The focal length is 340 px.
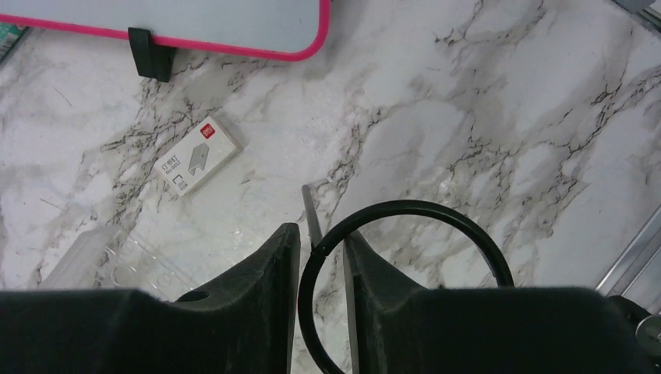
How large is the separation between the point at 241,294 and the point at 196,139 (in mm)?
188

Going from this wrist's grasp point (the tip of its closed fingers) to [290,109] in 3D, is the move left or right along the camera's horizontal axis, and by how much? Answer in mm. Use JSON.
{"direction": "left", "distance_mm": 26}

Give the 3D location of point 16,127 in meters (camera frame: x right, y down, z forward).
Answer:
(-0.242, -0.047, 0.257)

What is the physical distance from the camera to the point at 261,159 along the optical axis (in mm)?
251

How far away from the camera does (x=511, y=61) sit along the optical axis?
240 millimetres

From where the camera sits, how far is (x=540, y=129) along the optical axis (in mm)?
243

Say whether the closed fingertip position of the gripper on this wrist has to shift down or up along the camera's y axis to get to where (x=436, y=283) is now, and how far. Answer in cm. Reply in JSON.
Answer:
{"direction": "down", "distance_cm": 5.2}

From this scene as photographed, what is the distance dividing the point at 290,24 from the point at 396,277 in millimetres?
169

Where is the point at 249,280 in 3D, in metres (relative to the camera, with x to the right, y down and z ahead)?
(-0.021, 0.023, 0.085)

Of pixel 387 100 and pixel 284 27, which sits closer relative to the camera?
pixel 284 27

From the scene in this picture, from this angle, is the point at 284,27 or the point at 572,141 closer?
the point at 284,27

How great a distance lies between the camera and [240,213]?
255mm

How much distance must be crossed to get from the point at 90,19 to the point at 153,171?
10.6 cm

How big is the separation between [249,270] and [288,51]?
0.524ft

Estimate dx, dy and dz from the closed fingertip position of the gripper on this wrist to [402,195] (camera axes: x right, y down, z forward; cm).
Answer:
(5.7, -1.4, 10.0)

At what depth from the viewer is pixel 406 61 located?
243mm

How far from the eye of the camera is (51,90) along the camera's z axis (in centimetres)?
25.4

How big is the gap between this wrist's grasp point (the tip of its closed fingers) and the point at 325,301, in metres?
0.127

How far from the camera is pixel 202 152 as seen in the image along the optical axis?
23.7 cm

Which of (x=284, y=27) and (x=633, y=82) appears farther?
(x=633, y=82)

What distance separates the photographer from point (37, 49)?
25.2 centimetres

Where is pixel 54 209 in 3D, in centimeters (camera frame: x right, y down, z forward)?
(-21.6, 1.6, 26.0)

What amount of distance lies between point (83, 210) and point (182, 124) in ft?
0.341

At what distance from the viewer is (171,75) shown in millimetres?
250

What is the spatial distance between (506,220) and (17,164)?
1.228ft
